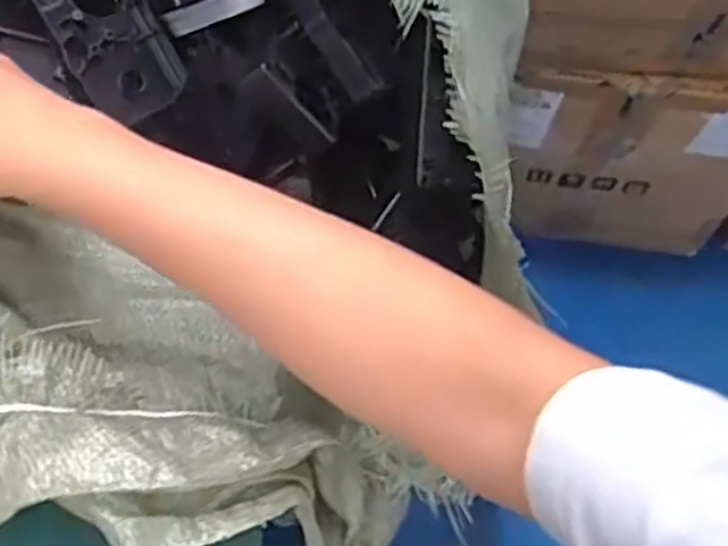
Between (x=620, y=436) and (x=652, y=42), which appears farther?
(x=652, y=42)

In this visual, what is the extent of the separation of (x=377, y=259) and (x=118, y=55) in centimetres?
23.8

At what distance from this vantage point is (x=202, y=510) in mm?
390

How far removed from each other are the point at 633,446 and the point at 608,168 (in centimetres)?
78.1

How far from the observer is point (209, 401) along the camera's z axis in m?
0.448

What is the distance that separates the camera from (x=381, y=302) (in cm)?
34.6

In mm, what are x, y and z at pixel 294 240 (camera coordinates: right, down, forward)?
(-30, -14, 350)

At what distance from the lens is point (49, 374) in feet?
1.314

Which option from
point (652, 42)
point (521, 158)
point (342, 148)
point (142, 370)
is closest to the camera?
point (142, 370)

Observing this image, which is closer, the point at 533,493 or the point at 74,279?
the point at 533,493

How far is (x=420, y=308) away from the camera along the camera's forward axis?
350 millimetres

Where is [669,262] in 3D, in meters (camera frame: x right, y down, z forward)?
(0.456, -0.016, 1.250)

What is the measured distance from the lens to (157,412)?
411mm

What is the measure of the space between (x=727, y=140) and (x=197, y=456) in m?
0.770

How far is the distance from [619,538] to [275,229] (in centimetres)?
17.8

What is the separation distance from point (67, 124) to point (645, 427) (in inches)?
10.79

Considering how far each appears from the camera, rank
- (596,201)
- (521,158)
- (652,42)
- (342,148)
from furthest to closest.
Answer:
(596,201) > (521,158) > (652,42) > (342,148)

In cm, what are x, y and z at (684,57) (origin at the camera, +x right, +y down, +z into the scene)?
(32.5, -22.0, 84.0)

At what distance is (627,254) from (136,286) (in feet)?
3.116

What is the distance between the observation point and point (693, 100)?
89.5 cm

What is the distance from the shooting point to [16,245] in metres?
0.466

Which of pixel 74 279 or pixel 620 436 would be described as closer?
pixel 620 436

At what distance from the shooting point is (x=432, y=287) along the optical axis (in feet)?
1.177
